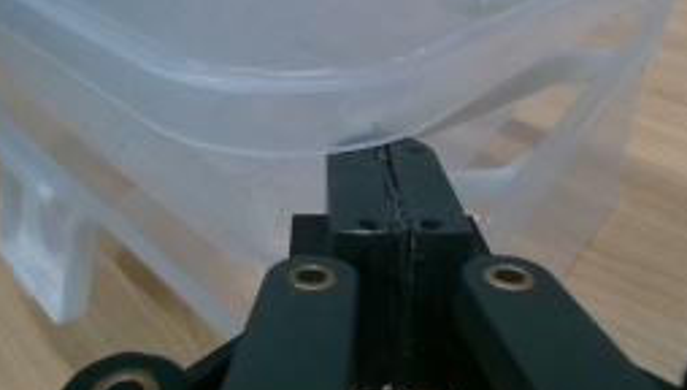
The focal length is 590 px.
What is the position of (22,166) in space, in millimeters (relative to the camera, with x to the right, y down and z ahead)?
(-119, -11, 214)

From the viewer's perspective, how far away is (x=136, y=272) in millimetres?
299

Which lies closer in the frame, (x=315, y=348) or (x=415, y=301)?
(x=315, y=348)

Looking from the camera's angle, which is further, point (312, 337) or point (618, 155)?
point (618, 155)

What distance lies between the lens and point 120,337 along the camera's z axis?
27.6cm

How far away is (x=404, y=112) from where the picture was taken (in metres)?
0.113

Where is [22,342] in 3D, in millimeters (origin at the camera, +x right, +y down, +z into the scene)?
(-156, 71, 286)

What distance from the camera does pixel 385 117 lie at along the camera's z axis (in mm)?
111

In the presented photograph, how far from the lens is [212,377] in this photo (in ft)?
0.221

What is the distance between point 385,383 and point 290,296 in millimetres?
26

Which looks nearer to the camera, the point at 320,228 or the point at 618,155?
the point at 320,228

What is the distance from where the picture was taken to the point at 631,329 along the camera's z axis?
0.228 m

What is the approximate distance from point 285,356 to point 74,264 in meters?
0.176

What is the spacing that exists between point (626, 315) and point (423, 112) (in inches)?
6.26

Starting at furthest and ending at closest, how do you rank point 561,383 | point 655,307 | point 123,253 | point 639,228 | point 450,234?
point 123,253, point 639,228, point 655,307, point 450,234, point 561,383

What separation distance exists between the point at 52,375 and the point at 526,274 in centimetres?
25.9

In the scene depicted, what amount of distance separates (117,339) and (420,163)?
0.217 metres

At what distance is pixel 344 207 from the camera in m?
0.089

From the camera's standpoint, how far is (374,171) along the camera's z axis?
4.07 inches

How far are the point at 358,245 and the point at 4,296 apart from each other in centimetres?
29.2

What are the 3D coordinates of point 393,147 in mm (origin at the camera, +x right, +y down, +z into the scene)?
(10, -10, 119)

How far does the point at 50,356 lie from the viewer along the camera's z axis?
277 millimetres

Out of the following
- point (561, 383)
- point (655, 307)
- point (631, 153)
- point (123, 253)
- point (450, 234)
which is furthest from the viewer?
point (123, 253)
